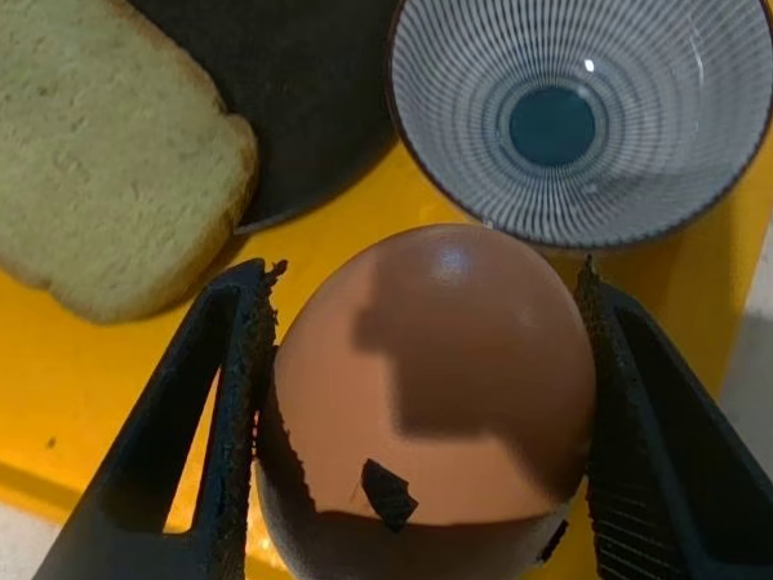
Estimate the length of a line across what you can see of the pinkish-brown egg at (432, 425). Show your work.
True span ≈ 4.1 cm
Opposite edges: (265, 406), (589, 444)
Apparent span = √((589 - 265)² + (444 - 406)²) = 326 px
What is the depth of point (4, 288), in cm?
32.1
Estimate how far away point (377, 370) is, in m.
0.098
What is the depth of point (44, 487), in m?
0.305
